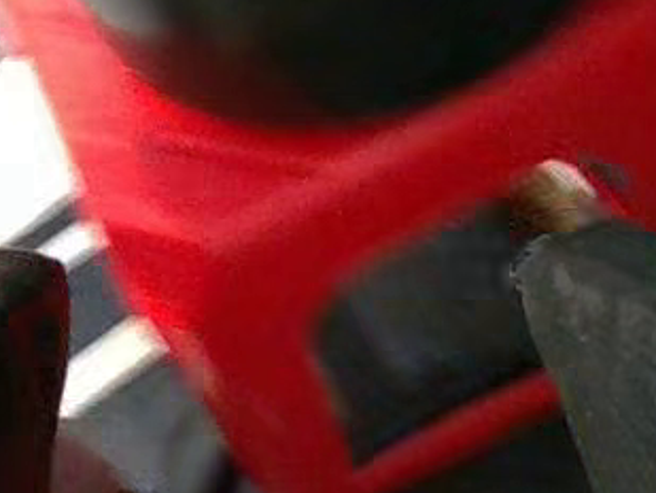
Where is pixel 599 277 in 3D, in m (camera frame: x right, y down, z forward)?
(0.026, 0.003, 0.085)

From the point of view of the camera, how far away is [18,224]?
1.072 metres

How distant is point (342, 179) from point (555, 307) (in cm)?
21.3

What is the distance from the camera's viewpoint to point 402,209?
0.317 meters

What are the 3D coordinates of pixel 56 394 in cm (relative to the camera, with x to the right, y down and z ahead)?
(-2.8, 1.5, 8.6)

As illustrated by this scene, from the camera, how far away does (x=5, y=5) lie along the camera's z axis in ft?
1.334

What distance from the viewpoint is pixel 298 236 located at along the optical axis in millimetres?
310

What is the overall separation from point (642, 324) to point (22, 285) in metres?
0.056

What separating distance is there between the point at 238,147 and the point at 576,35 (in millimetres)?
120

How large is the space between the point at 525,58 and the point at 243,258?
11.5 cm

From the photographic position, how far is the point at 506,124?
0.304 metres

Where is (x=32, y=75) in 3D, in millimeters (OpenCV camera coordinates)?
(-133, -77, 380)

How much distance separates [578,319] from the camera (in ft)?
0.295

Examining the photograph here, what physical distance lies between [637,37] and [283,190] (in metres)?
0.126

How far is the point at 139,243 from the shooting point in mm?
324

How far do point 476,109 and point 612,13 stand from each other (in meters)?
0.051

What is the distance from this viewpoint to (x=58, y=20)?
0.387m

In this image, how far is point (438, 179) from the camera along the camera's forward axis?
31.2 cm
